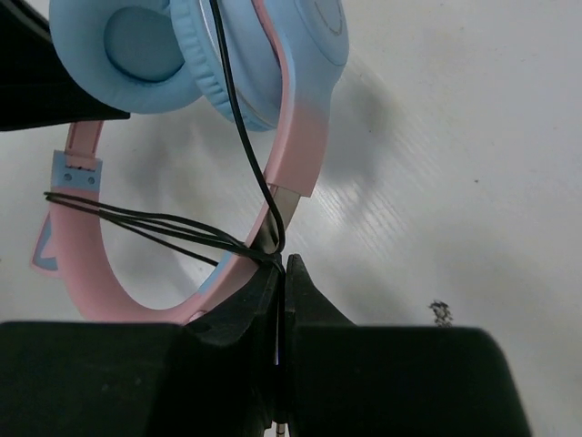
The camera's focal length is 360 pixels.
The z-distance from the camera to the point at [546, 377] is 0.214m.
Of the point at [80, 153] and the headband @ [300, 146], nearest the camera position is the headband @ [300, 146].
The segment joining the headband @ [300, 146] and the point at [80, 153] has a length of 0.171m.
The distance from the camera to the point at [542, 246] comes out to 0.219m.
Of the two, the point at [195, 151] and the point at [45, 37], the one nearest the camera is the point at [45, 37].
